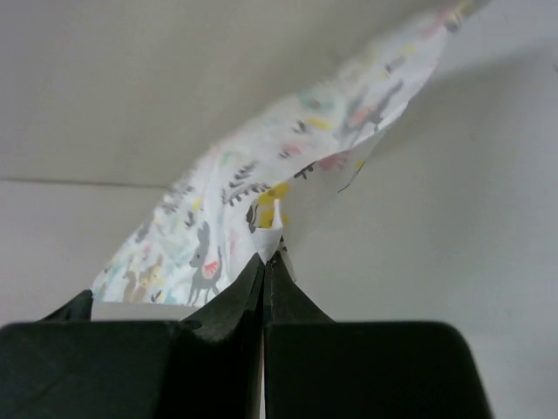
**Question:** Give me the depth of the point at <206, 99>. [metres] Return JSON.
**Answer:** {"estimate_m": 0.61}

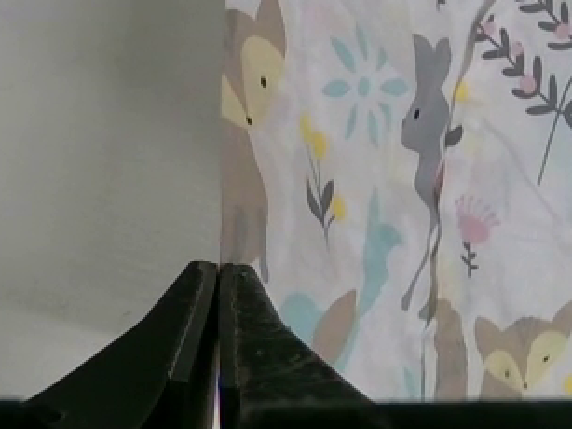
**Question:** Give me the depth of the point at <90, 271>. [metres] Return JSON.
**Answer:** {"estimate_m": 0.27}

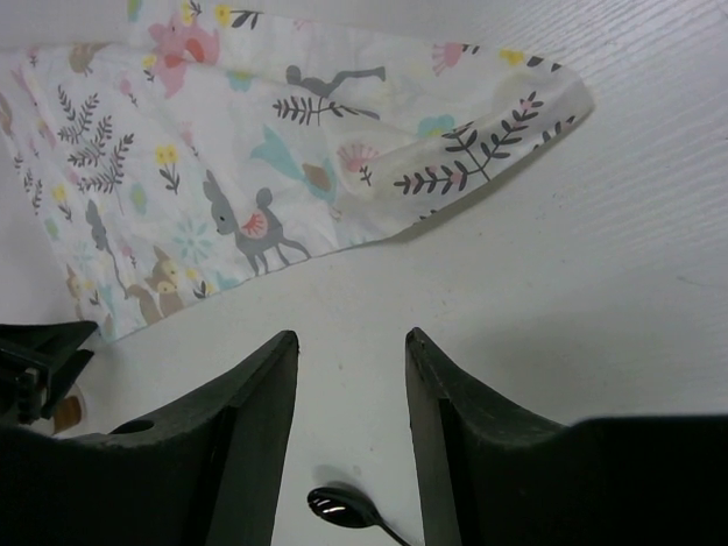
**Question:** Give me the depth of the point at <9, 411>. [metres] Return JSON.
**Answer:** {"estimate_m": 0.41}

